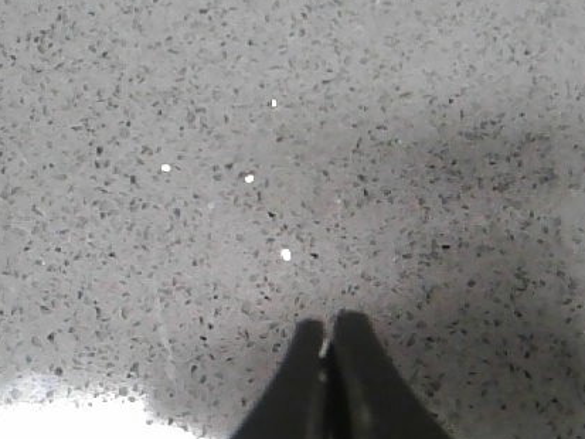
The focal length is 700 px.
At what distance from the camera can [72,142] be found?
0.24 meters

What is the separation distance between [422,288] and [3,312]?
0.443ft

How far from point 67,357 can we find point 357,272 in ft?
0.32

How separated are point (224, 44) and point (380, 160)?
6.8 centimetres

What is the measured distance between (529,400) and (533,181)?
0.07 metres

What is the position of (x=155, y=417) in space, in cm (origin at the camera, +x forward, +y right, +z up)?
(22.7, -4.3, -6.2)

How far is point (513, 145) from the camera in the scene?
0.785 ft

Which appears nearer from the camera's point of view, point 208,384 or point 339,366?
point 339,366

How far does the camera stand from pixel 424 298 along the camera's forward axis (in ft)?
0.76

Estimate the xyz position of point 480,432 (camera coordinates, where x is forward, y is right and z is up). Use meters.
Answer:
(0.227, 0.061, -0.068)

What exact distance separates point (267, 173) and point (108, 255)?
0.191ft

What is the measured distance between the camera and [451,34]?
24.4 centimetres

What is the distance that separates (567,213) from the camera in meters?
0.24

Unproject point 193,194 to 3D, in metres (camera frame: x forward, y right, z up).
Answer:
(0.236, -0.033, 0.008)

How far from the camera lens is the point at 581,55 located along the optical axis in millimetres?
244

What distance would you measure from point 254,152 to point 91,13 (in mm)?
74

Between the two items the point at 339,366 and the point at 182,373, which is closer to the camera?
the point at 339,366

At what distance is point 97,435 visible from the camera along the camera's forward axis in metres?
0.23

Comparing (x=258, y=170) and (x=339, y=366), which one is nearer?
(x=339, y=366)

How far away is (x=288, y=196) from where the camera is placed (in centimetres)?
23.6

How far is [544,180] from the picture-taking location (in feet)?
0.78
